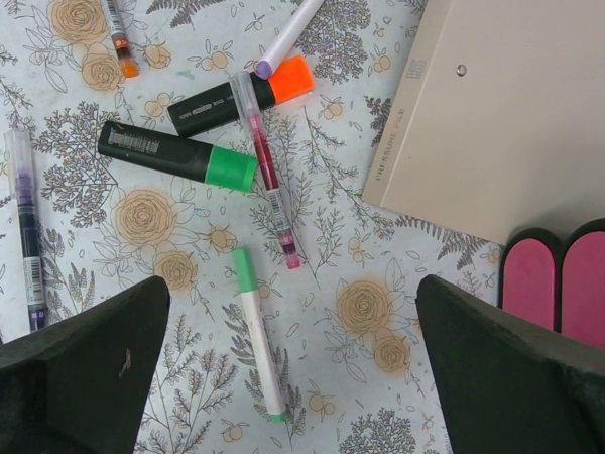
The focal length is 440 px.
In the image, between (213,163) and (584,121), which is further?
(584,121)

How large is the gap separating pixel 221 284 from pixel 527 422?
0.809 feet

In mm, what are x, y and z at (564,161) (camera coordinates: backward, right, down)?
(-358, 214, -53)

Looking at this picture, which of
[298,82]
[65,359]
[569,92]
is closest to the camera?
[65,359]

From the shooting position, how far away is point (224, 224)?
31.0cm

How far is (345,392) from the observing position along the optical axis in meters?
0.319

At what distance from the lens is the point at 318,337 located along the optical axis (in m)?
0.319

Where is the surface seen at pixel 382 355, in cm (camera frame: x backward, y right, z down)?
(-32.9, 6.0, 9.7)

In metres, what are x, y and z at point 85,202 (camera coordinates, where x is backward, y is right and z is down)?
(-0.289, -0.146, -0.017)

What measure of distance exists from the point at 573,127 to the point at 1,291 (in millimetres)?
437

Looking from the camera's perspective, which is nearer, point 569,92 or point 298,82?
point 298,82

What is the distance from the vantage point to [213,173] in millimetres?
296

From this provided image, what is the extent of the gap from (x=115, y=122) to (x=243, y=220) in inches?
4.26

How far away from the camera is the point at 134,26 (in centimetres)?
30.9

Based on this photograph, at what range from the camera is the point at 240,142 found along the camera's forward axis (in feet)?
1.046

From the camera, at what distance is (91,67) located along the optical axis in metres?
0.299

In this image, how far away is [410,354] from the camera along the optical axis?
1.098ft

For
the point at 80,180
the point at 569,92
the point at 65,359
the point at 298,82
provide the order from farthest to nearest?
the point at 569,92 → the point at 298,82 → the point at 80,180 → the point at 65,359

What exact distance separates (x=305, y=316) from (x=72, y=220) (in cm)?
17.3

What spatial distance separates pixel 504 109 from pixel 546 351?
0.292 meters

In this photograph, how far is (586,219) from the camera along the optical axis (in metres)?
0.379

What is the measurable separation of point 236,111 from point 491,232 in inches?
8.65

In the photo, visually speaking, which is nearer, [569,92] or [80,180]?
[80,180]
